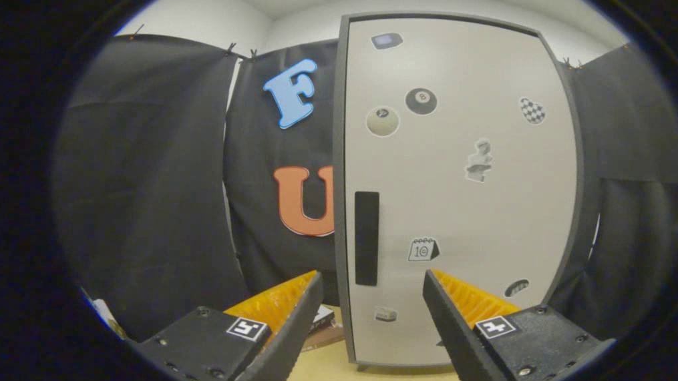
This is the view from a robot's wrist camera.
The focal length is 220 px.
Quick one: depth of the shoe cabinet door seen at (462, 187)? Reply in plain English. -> The shoe cabinet door seen at (462, 187) sits about 0.253 m away.
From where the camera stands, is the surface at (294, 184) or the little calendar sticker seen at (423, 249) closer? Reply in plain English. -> Should be the little calendar sticker seen at (423, 249).
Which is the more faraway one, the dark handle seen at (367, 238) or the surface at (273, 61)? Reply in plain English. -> I think the surface at (273, 61).
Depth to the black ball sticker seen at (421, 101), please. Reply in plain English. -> I'd estimate 0.259 m.
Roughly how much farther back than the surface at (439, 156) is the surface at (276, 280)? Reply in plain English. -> Something like 0.631 m.
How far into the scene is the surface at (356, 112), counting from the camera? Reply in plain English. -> It's about 0.293 m away.
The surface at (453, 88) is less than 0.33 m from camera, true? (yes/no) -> Yes.
